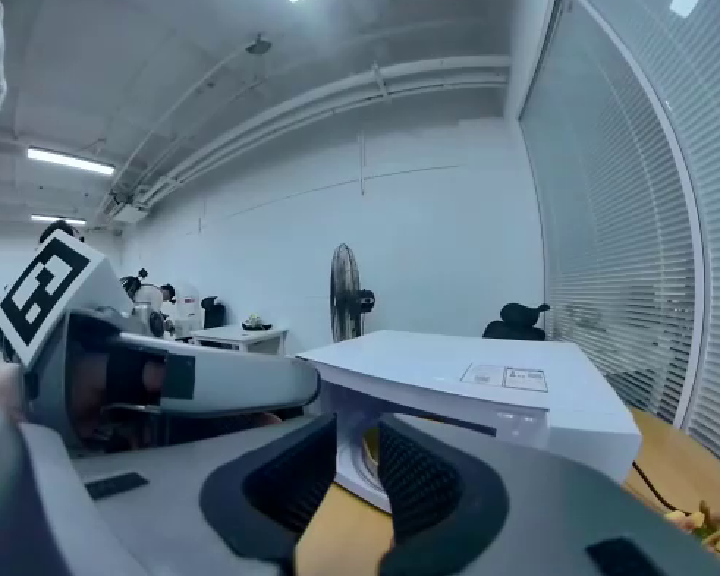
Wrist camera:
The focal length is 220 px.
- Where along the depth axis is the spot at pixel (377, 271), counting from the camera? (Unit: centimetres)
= 184.1
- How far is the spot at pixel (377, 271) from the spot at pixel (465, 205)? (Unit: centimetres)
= 89.0
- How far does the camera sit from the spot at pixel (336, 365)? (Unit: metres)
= 0.301
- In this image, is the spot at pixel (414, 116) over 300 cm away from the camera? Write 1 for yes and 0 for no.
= 0
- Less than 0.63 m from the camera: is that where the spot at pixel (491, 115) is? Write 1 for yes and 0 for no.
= 0
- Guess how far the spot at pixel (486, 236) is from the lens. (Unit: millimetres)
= 1519
